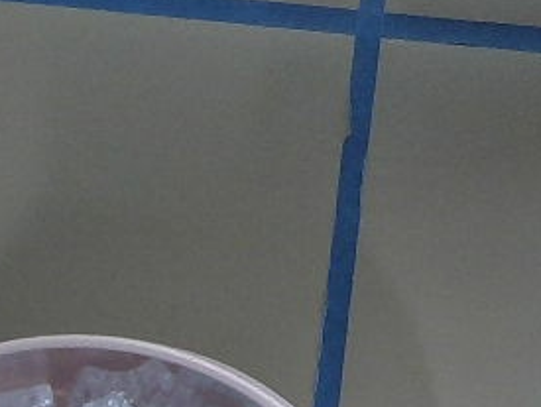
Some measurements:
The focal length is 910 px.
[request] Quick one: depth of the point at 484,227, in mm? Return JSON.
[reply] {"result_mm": 346}
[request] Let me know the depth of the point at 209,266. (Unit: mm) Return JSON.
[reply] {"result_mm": 363}
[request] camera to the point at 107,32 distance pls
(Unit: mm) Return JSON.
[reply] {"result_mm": 370}
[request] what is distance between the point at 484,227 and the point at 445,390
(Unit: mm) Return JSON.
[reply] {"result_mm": 65}
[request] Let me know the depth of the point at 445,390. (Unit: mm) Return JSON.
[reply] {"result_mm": 348}
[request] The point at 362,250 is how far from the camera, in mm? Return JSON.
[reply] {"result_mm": 354}
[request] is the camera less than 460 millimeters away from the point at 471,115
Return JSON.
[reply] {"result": true}
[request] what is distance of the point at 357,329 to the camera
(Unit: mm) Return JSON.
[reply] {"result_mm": 354}
